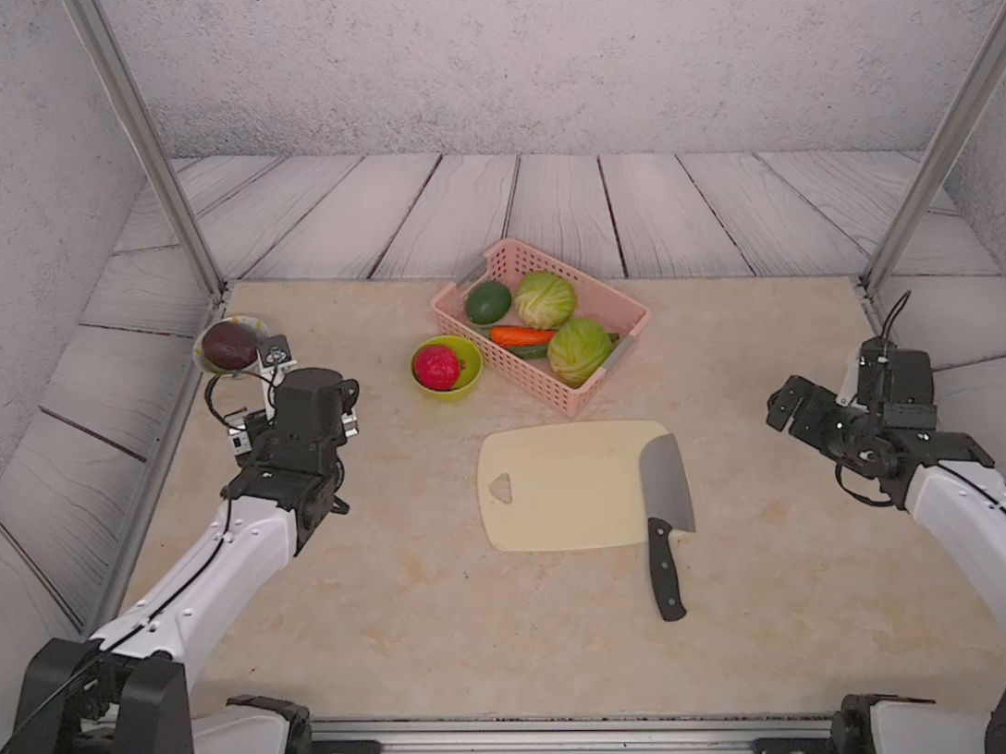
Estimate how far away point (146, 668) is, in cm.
42.4
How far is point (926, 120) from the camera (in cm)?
103.5
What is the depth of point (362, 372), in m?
1.119
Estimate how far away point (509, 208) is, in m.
1.156
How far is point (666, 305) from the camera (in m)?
1.212
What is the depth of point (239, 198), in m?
1.137
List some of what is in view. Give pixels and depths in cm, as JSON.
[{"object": "pink perforated plastic basket", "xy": [531, 383], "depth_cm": 104.9}, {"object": "dark green avocado", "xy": [487, 303], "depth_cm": 114.5}, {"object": "dark brown fruit", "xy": [228, 346], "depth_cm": 106.5}, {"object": "orange carrot", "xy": [503, 335], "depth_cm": 111.2}]
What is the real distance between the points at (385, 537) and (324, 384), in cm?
34.6
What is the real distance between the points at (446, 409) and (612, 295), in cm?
32.0
